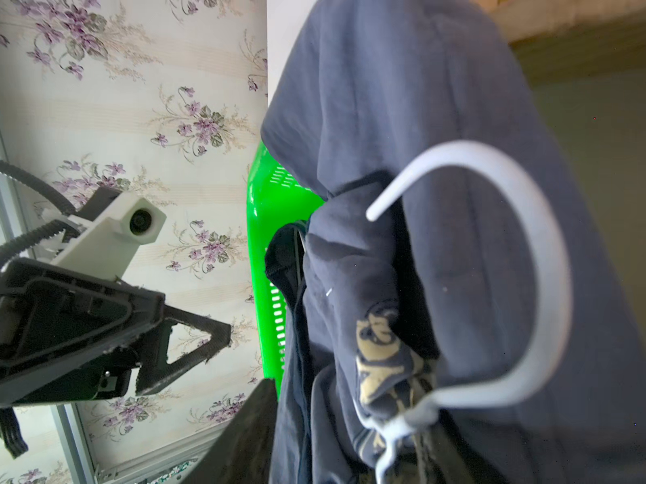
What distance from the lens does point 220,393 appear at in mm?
728

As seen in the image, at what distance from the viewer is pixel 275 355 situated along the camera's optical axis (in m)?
0.281

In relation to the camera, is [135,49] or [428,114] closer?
[428,114]

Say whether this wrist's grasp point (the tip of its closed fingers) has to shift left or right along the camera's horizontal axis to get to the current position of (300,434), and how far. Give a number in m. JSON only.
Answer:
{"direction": "left", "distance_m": 0.021}

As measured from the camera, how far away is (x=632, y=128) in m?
0.101

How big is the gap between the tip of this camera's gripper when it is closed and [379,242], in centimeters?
5.6

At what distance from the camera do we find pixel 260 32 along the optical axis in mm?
529

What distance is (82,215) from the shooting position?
215 millimetres

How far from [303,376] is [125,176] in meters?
0.505

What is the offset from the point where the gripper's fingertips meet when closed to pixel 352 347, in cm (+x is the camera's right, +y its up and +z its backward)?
(0.4, 1.3, -0.7)

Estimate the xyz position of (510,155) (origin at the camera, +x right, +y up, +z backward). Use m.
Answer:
(0.045, 0.019, -0.061)

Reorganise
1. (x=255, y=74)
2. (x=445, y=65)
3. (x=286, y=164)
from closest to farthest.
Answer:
(x=445, y=65)
(x=286, y=164)
(x=255, y=74)

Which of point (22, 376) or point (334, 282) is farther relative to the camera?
point (22, 376)

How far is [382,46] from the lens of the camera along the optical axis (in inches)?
3.19

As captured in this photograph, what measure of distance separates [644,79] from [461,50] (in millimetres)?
96

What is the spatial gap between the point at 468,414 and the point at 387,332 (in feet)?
0.121

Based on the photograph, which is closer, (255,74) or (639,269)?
(639,269)

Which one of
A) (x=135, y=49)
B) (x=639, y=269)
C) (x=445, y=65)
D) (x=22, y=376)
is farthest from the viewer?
(x=135, y=49)

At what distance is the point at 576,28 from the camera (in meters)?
0.078

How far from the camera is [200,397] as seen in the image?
2.317 feet

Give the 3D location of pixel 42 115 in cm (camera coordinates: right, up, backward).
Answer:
(-42.3, 17.9, -44.4)

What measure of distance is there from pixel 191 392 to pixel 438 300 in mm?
786

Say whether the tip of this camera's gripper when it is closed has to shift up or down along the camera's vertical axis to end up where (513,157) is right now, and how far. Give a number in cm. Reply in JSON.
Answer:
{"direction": "up", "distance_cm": 6.9}

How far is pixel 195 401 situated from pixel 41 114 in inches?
24.29

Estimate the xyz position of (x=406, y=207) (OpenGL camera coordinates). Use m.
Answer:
(0.025, 0.009, -0.078)

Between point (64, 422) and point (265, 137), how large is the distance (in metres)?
0.689

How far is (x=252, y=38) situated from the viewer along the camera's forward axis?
52.7cm
